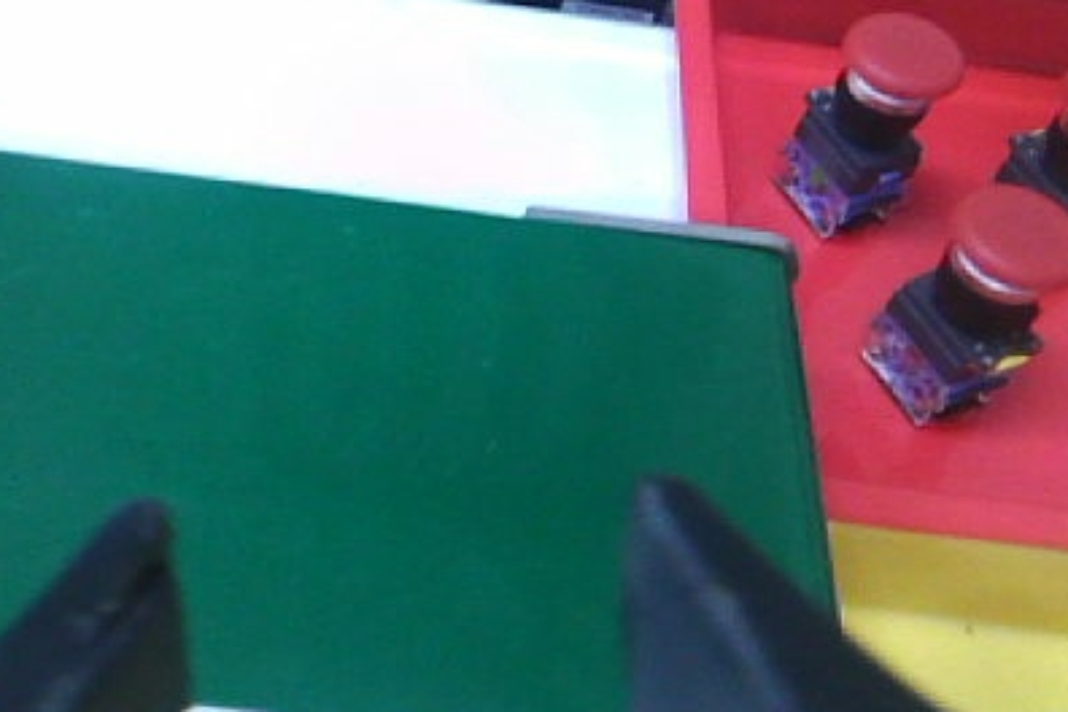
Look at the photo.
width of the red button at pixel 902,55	3.6 centimetres
